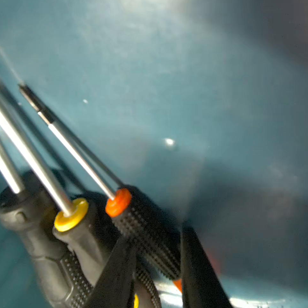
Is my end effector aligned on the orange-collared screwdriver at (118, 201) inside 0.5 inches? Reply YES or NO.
NO
